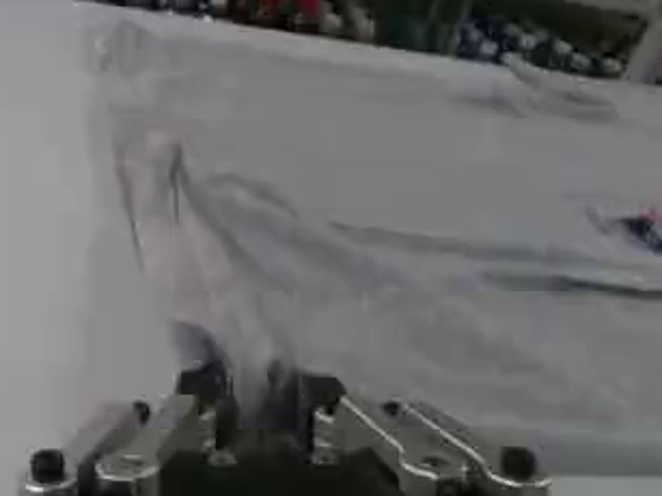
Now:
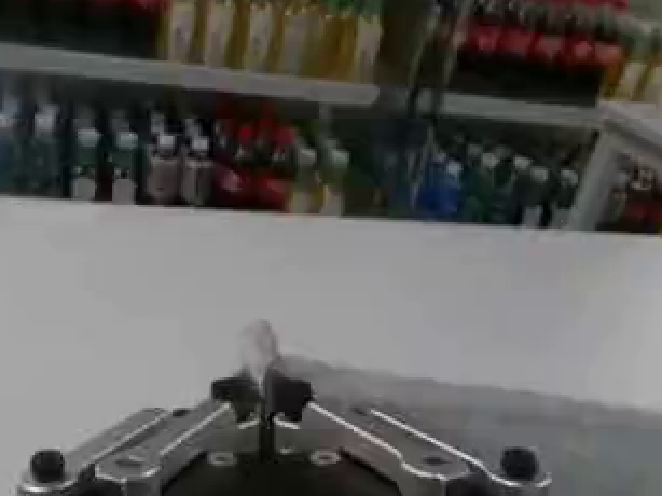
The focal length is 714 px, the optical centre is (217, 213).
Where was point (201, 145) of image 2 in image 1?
[219, 1]
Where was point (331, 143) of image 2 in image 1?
[359, 11]
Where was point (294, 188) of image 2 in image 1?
hidden
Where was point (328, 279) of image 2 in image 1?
[332, 96]
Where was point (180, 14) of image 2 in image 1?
out of view
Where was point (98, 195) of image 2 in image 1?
hidden
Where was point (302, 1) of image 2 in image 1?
out of view
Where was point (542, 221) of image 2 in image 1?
hidden
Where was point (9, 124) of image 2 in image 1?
out of view
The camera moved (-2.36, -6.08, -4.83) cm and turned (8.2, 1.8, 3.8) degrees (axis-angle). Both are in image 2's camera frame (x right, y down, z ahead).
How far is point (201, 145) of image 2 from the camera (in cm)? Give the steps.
Match in image 1: (219, 1)
Lens distortion: small
With the camera's turn undone = (219, 1) rotated by (-8.2, -1.8, -3.8) degrees = (187, 109)
Disparity in y = 109 - 145 = -36 px
Pixels from centre = 109 - 213 = -104 px
Depth = (focal length · move down - pixels from centre · move ahead) / disparity = (714 · (-6.08) - (-104) · (-4.83)) / (-36) = (-4341.12 - 502.32) / (-36) = -4843.44 / (-36) = 134.5 cm
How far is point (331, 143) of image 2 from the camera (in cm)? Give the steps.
Match in image 1: (359, 11)
Lens distortion: small
With the camera's turn undone = (359, 11) rotated by (-8.2, -1.8, -3.8) degrees = (322, 111)
Disparity in y = 111 - 143 = -32 px
Pixels from centre = 111 - 213 = -102 px
Depth = (focal length · move down - pixels from centre · move ahead) / disparity = (714 · (-6.08) - (-102) · (-4.83)) / (-32) = (-4341.12 - 492.66) / (-32) = -4833.78 / (-32) = 151.1 cm
